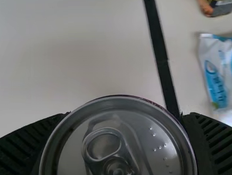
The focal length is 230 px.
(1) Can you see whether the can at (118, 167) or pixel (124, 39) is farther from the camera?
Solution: pixel (124, 39)
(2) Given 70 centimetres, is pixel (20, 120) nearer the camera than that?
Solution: yes
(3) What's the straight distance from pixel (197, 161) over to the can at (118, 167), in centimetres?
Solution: 2.8 centimetres
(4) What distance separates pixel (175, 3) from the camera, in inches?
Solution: 13.6 inches
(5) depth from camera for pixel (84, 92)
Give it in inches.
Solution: 13.2 inches
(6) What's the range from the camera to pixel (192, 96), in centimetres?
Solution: 30.9 centimetres
